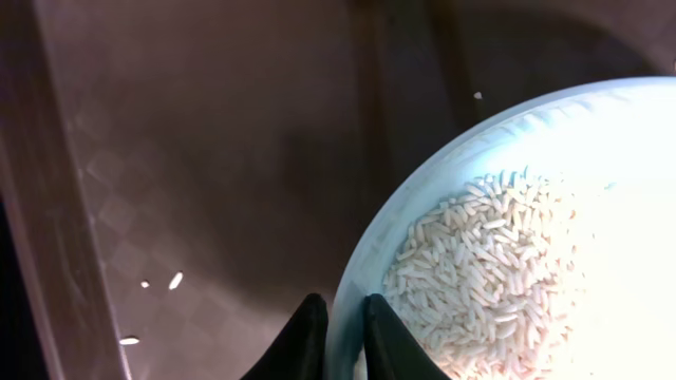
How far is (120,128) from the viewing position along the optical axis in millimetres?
121

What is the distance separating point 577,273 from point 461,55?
75mm

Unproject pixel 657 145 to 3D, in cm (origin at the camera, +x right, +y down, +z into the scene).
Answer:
(8.9, -1.3, 9.6)

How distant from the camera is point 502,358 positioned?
10.2 centimetres

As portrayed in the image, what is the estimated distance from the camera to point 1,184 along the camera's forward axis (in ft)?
0.381

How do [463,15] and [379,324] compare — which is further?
[463,15]

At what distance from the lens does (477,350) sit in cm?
10.2

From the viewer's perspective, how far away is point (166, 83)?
11.8 centimetres

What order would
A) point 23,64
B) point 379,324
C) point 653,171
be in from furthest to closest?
1. point 23,64
2. point 653,171
3. point 379,324

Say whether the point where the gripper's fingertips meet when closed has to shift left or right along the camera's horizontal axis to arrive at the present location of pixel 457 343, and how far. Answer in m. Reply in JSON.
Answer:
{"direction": "right", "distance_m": 0.036}

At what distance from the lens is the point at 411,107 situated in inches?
4.38

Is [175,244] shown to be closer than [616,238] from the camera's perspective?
No

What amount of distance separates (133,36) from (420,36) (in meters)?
0.098

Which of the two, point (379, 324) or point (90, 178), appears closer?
point (379, 324)

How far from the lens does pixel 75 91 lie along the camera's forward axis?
4.79 inches

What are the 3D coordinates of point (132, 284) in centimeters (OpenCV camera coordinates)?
(-7.7, 3.5, 12.5)

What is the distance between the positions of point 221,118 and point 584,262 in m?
0.123

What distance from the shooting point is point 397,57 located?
0.362 feet

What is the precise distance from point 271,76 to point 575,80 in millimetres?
97

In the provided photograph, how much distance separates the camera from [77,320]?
4.95 inches

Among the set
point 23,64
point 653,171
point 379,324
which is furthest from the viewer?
point 23,64

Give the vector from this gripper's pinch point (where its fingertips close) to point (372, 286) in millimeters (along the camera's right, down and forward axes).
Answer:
(10, -6, 4)

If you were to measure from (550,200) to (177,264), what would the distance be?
0.410ft

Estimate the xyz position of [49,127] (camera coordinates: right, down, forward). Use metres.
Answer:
(-0.106, -0.023, 0.124)

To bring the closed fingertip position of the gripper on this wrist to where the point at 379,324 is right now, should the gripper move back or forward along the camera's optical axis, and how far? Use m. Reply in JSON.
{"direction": "back", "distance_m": 0.022}

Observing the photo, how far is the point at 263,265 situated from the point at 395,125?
0.066 metres

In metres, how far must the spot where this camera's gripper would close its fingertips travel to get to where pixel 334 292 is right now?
0.023
